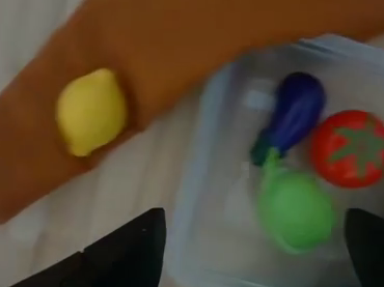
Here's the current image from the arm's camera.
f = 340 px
In the gripper frame, where vertically is the purple eggplant at column 289, row 112 compared with the gripper's line of pointing in inches? Return JSON. Use signs: + is down.
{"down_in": -0.5}
How far forward, along the gripper's axis, is the purple eggplant at column 289, row 112 from the tips of the jaws in inches? Return JSON.
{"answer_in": 5.3}
The purple eggplant at column 289, row 112 sits on which side of the fingers, left or right? Return JSON.
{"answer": "right"}
